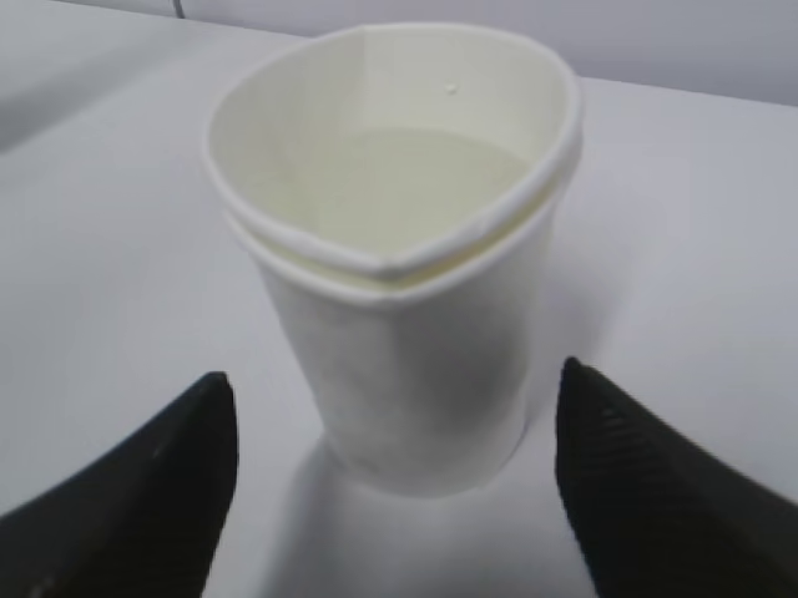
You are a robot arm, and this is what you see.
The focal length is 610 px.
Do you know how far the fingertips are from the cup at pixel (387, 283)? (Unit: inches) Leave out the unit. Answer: 1.8
